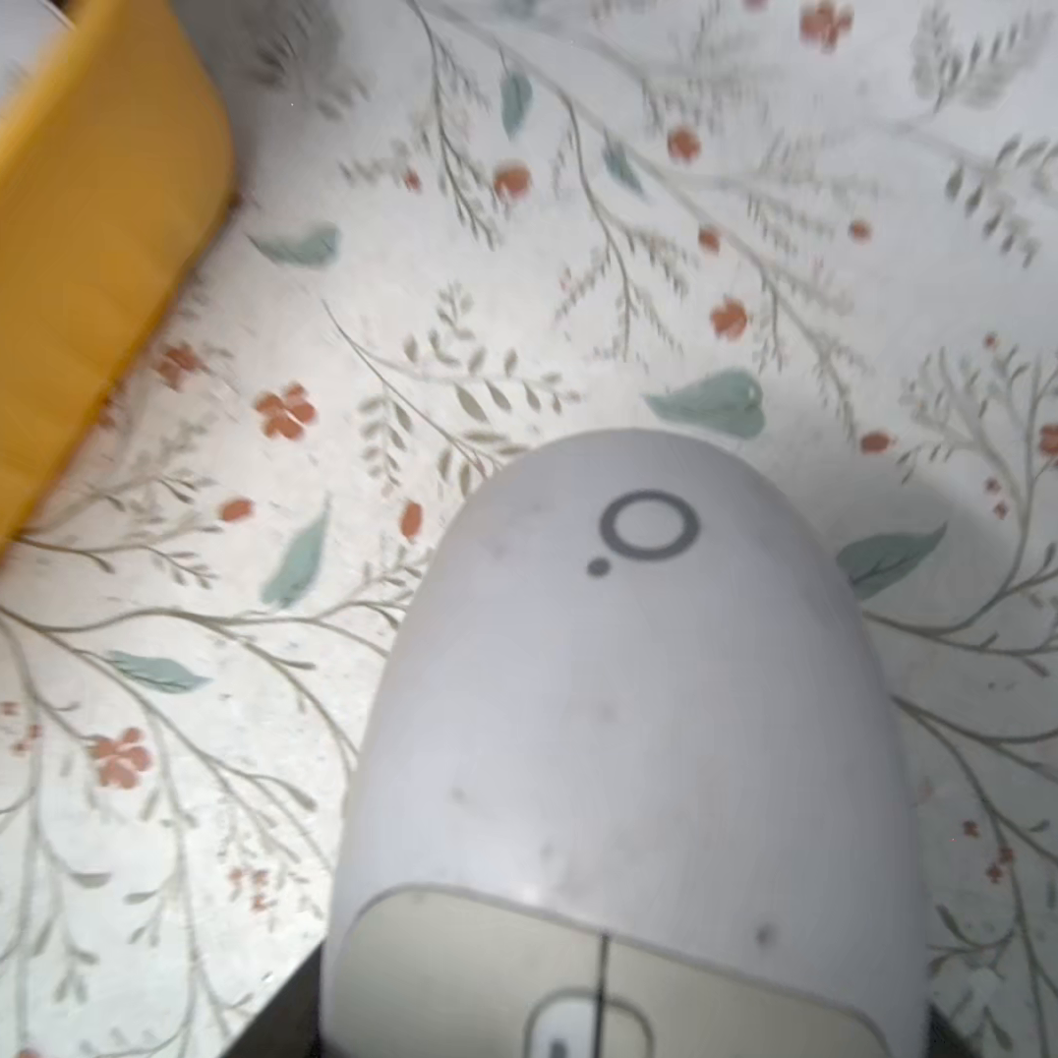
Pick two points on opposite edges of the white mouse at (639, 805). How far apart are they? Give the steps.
True span ≈ 5.8 cm
Endpoints: (349, 805), (911, 805)
Apparent span = 911 - 349 = 562 px
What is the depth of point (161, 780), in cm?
17.0
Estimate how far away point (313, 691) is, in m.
0.17
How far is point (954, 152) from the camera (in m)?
0.20
